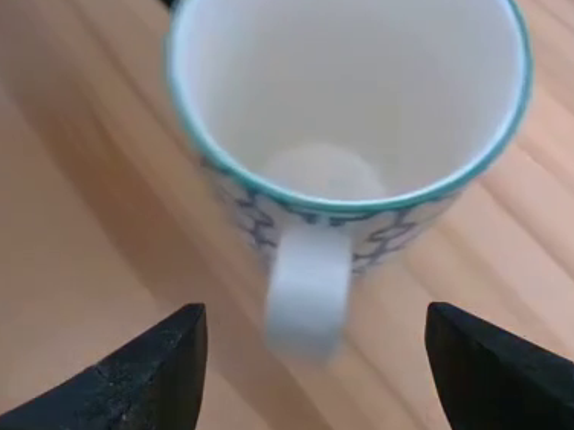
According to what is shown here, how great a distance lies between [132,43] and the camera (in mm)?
258

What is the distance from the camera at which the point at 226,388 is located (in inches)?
7.54

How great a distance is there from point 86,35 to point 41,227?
108mm

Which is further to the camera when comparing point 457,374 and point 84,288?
point 84,288

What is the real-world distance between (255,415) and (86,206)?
116 mm

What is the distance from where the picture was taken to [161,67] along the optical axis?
0.25m

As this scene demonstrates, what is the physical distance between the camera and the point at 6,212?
0.715ft

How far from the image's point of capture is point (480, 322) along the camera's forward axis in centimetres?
9.4

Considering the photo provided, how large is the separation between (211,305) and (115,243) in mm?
51

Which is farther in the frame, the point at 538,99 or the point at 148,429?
the point at 538,99

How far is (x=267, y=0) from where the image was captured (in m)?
0.14

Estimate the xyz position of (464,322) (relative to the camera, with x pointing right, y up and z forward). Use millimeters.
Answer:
(33, -20, 94)

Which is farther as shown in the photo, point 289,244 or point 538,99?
point 538,99

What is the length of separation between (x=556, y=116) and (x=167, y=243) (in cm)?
19.6

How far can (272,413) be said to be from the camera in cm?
18.8

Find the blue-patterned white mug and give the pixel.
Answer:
[348, 104]

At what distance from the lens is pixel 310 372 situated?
194 millimetres

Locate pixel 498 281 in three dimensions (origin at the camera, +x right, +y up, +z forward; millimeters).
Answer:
(90, -29, 214)
